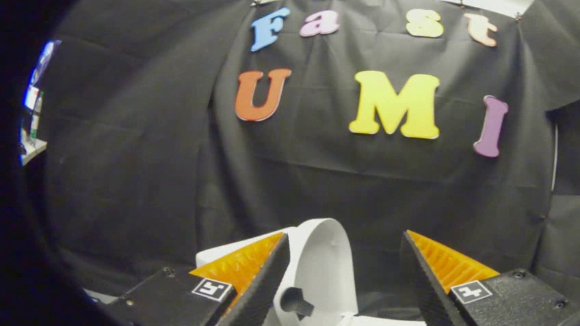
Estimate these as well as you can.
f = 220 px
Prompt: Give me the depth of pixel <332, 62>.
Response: 100.6 cm

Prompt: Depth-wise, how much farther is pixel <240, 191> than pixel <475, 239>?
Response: 47.5 cm

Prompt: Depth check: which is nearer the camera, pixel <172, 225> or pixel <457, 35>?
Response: Pixel <457, 35>

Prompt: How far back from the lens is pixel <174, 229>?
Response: 105.5 cm

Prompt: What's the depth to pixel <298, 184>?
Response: 105.6 cm

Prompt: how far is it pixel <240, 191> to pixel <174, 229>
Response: 48.8 cm

